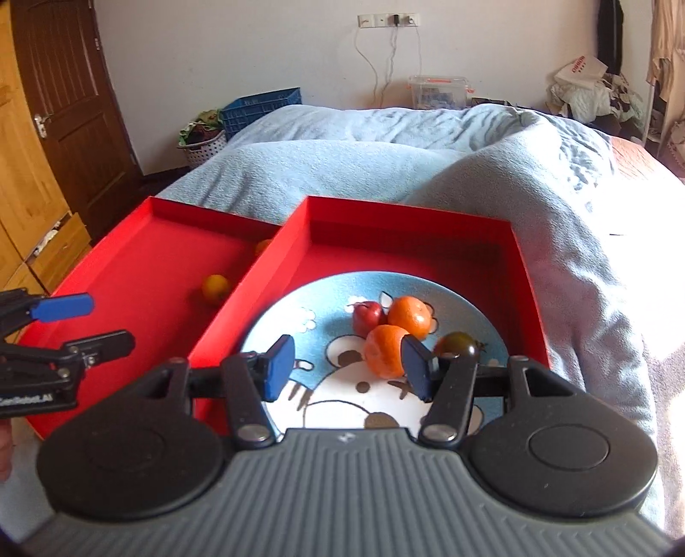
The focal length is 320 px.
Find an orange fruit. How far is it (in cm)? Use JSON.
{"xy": [407, 312], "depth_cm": 24.8}
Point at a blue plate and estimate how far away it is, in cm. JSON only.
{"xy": [332, 389], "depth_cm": 22.9}
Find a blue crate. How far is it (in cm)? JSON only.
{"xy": [243, 111], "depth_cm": 163.3}
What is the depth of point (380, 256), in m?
0.352
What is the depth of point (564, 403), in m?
0.057
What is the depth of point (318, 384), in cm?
23.3
